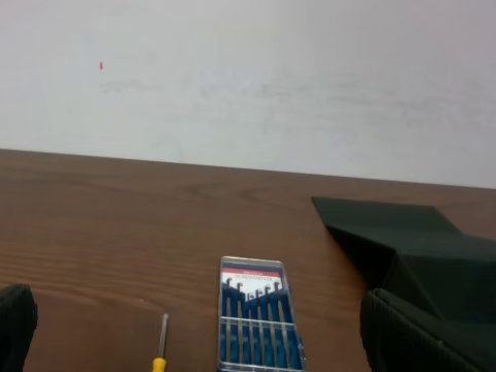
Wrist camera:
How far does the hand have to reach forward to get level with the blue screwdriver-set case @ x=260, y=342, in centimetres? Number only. 12
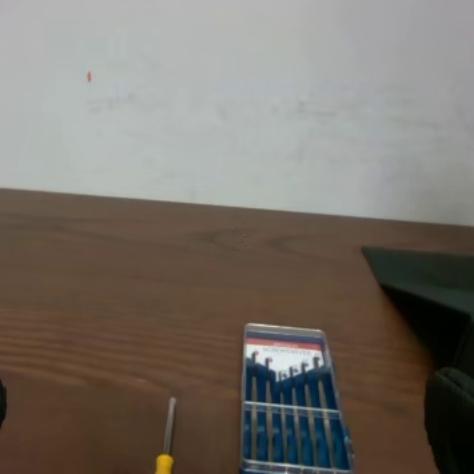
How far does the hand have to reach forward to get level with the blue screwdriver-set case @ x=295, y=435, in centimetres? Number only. 12
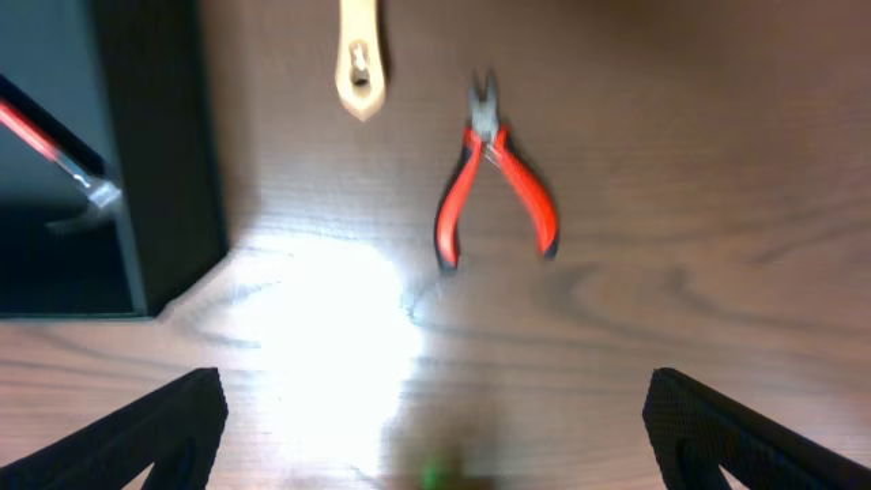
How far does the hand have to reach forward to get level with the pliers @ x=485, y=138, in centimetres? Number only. 17
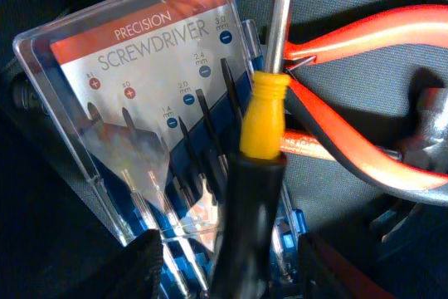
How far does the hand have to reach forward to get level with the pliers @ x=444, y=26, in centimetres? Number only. 3
